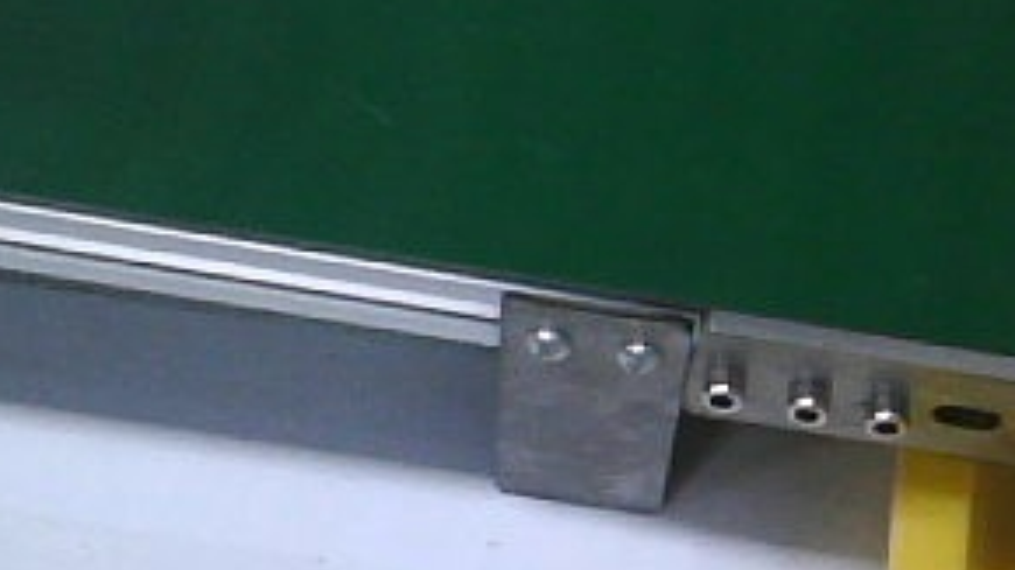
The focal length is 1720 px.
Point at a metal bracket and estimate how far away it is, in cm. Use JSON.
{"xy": [589, 372], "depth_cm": 30.0}
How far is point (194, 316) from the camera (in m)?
0.356
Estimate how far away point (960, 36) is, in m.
0.326
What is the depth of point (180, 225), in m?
0.287
